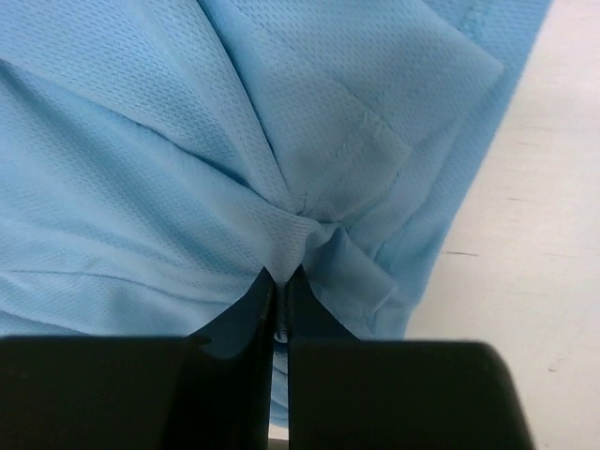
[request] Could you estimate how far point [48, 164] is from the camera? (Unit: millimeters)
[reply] The distance from the camera to point [48, 164] is 122 mm.
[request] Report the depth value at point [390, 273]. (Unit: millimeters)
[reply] Measured from the camera, point [390, 273] is 146 mm away.
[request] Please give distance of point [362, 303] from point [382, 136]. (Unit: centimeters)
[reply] Point [362, 303] and point [382, 136] are 6.8 cm apart.
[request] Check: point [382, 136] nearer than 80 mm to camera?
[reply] no
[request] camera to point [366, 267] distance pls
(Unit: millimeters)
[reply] Point [366, 267] is at a depth of 142 mm.
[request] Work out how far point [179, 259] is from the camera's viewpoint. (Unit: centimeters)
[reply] From the viewpoint of this photo, point [179, 259] is 14.0 cm away.
